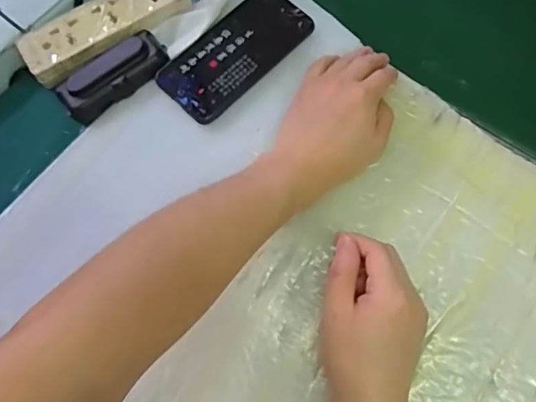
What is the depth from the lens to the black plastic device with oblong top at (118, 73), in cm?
50.1
